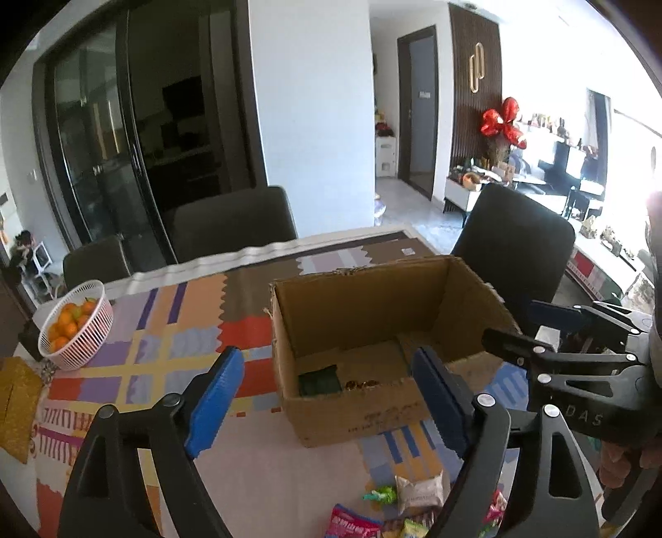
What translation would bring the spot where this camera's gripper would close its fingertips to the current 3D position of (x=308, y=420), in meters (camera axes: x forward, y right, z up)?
(0.066, -0.016, -0.085)

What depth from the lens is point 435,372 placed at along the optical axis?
9.0 cm

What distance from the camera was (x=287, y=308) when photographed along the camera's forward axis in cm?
30.6

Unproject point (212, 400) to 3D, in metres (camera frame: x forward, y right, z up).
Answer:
(0.081, -0.043, -0.044)

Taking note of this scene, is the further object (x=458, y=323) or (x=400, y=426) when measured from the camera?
(x=458, y=323)

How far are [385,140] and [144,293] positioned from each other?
3.51 metres

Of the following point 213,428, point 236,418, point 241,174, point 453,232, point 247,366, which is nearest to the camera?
point 213,428

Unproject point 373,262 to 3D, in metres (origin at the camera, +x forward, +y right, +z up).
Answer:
(0.564, 0.103, 0.043)

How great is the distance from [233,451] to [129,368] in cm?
27.5

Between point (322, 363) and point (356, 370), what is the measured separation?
0.164 feet

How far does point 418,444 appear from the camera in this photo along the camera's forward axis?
258 mm

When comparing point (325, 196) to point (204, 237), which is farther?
point (325, 196)

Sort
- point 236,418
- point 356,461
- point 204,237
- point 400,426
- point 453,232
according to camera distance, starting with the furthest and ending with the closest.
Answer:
point 453,232 → point 204,237 → point 236,418 → point 400,426 → point 356,461

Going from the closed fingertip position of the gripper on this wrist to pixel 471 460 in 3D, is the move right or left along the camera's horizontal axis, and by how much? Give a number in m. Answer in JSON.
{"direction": "right", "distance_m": 0.038}

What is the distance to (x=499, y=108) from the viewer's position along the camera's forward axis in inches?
69.07

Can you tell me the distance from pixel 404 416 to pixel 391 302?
149 millimetres

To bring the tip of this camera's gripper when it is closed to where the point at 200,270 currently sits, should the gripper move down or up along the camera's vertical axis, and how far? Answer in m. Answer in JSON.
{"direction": "up", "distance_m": 0.062}

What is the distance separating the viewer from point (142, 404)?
0.981 ft

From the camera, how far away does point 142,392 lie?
31.8 centimetres

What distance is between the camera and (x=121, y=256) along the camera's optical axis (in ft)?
1.97

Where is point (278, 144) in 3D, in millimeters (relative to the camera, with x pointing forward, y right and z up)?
(1149, -254, 702)

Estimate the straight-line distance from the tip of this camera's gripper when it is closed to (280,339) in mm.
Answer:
122

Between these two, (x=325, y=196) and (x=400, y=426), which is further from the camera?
(x=325, y=196)

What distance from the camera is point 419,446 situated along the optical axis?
0.839 feet

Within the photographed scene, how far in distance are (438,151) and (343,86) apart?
172.4 centimetres

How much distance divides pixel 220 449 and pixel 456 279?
1.266ft

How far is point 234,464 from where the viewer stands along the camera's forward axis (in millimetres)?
246
